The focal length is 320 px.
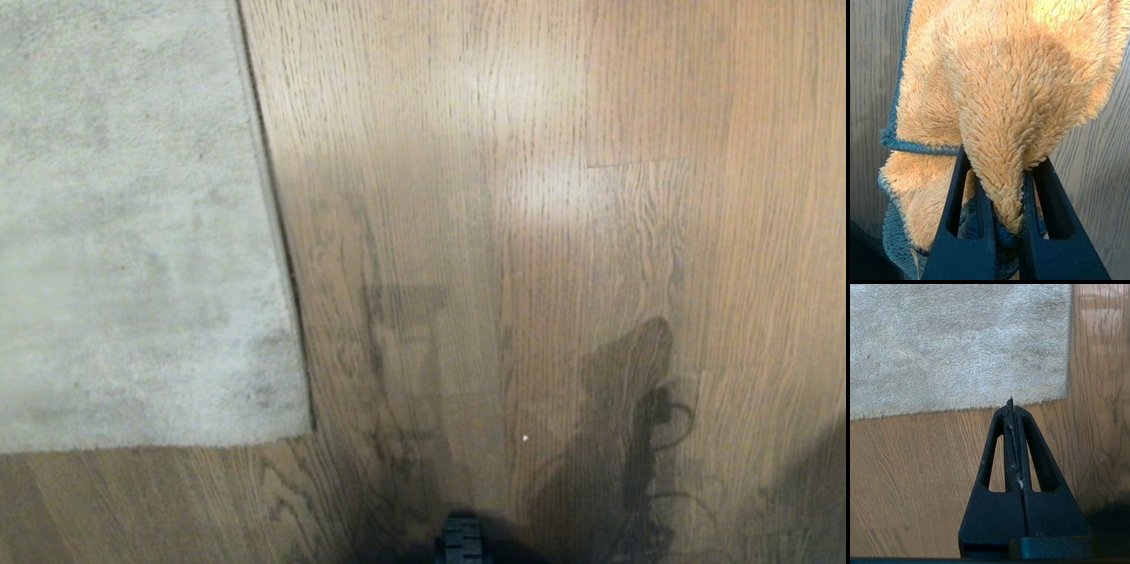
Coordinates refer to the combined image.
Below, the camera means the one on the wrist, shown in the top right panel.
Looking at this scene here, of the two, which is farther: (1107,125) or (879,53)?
(1107,125)

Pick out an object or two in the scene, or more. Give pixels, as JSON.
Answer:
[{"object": "fuzzy orange cloth", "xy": [1012, 72]}]

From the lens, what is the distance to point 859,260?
0.44 m

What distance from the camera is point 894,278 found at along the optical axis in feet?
1.62

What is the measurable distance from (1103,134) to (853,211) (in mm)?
412

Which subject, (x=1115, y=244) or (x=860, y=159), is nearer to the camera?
(x=860, y=159)

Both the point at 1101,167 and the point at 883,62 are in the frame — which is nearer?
the point at 883,62

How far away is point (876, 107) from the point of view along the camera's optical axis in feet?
1.44

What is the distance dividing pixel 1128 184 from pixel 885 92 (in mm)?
388

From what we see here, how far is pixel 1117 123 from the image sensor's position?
452mm

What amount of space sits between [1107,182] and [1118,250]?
14.2 centimetres

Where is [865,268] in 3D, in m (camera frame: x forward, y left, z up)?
(0.439, 0.183, -0.189)

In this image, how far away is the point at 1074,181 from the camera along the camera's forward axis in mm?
485

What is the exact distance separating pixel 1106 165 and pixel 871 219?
387mm

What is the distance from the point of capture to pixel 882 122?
0.45 m

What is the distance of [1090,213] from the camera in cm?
50.9

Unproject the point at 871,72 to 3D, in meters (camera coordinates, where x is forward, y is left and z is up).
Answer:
(0.420, 0.162, 0.092)

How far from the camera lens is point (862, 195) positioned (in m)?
0.49
